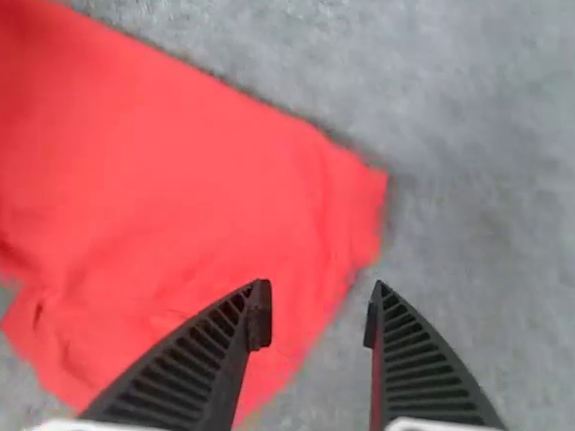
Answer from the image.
distance from camera to point (160, 173) (centimetres):
25.2
camera depth of point (298, 7) (centimetres):
26.0
farther from camera (point (198, 341) vs point (261, 275)):
point (261, 275)
point (419, 82) distance to camera (centimetres):
26.6
depth of point (177, 43) (centimetres):
25.4
range point (298, 7) to point (177, 43) (centimetres):
7.2
point (30, 119) z distance from camera (centimetres):
24.8
